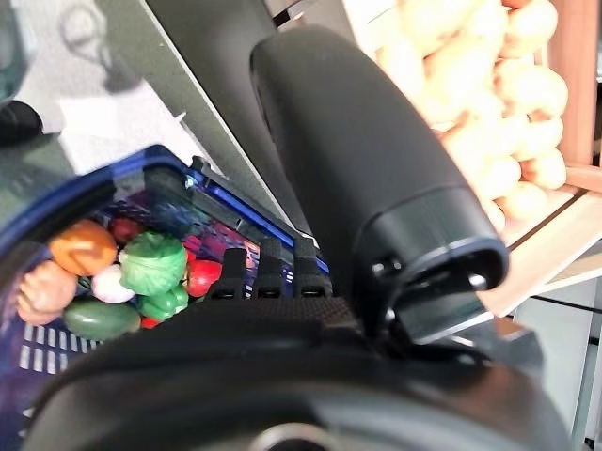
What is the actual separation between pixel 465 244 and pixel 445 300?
0.01 m

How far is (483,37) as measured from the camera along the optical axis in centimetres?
24.8

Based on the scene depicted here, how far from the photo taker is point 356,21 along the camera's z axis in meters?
0.18

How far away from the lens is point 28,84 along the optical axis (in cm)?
41.2

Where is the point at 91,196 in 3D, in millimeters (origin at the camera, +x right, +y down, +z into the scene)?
(-158, -18, 219)

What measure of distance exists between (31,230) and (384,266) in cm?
24.5

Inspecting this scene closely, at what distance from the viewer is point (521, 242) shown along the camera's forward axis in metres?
0.44

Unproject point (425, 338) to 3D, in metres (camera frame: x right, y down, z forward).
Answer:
(0.025, 0.024, 0.058)

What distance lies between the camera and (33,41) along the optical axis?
15.99 inches

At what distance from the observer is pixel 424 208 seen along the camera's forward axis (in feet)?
0.18

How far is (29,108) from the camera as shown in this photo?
1.366 ft

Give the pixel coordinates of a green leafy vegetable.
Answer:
[151,262]

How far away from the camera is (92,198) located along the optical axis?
0.22 meters

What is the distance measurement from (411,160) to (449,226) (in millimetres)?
16
